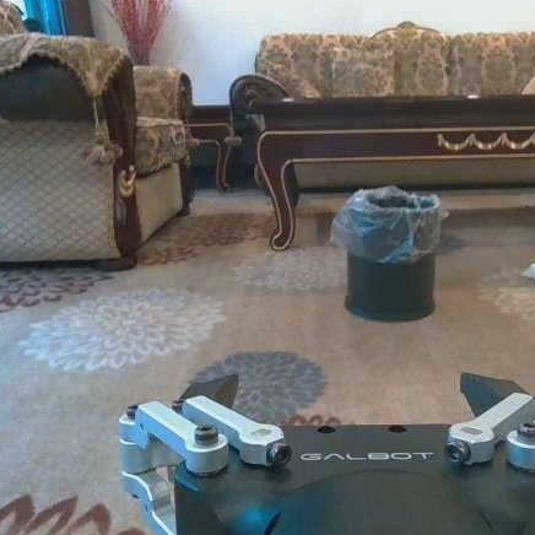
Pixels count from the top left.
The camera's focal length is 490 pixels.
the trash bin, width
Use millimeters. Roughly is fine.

about 202 mm

